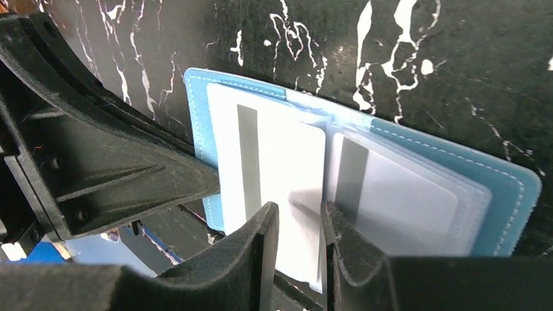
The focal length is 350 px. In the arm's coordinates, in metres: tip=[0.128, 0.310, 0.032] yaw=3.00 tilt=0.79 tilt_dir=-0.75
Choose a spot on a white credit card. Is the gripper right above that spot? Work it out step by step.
White credit card: pixel (269, 145)
Where the gripper would land: (310, 200)
Offset right in the image: about -0.023 m
Offset up in the image: about 0.022 m
Image right, in the arm's axes = (cos(yaw), sin(yaw)) = (cos(3.00), sin(3.00)) = (-0.990, 0.141)
Image up, in the arm's axes = (-sin(yaw), cos(yaw)) = (-0.141, -0.990)
Move = offset right * image right + offset up * image up = -0.023 * (-0.990, 0.141) + 0.022 * (-0.141, -0.990) = (0.020, -0.025) m
New position = tip + move = (0.128, 0.310) + (0.020, -0.025) = (0.148, 0.285) m
Distance to move = sqrt(0.020^2 + (-0.025)^2) = 0.032 m
Lined up (within 0.02 m)? 0.032 >= 0.02, so no
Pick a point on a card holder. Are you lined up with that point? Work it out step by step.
Card holder: pixel (508, 182)
Where the gripper would land: (310, 200)
Offset right in the image: about 0.073 m
Offset up in the image: about 0.031 m
Image right, in the arm's axes = (cos(yaw), sin(yaw)) = (cos(3.00), sin(3.00)) = (-0.990, 0.141)
Image up, in the arm's axes = (-sin(yaw), cos(yaw)) = (-0.141, -0.990)
Move = offset right * image right + offset up * image up = 0.073 * (-0.990, 0.141) + 0.031 * (-0.141, -0.990) = (-0.077, -0.020) m
New position = tip + move = (0.128, 0.310) + (-0.077, -0.020) = (0.051, 0.290) m
Distance to move = sqrt((-0.077)^2 + (-0.020)^2) = 0.080 m
Lined up (within 0.02 m)? 0.080 >= 0.02, so no
